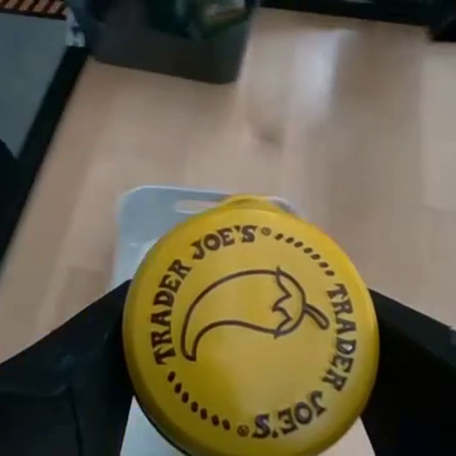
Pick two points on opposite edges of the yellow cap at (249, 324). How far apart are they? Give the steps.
Actual span: about 4.5 cm
Edge pixels: (123, 324), (375, 324)
Span in the image = 375 - 123 = 252 px
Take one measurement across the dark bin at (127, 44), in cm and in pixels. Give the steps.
Actual span: about 17.6 cm
Edge pixels: (86, 41), (247, 41)
Span in the image = 247 - 86 = 161 px
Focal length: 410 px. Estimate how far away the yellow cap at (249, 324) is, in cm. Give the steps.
Depth = focal length * actual span / span in the image = 410 * 4.5 / 252 = 7.3 cm
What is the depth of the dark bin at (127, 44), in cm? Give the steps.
Depth = focal length * actual span / span in the image = 410 * 17.6 / 161 = 44.8 cm
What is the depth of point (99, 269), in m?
0.37
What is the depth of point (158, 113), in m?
0.44
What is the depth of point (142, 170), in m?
0.41
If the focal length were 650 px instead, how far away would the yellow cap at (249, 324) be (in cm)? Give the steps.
Depth = focal length * actual span / span in the image = 650 * 4.5 / 252 = 11.6 cm
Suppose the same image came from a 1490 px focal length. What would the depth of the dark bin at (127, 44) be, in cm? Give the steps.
Depth = focal length * actual span / span in the image = 1490 * 17.6 / 161 = 162.9 cm
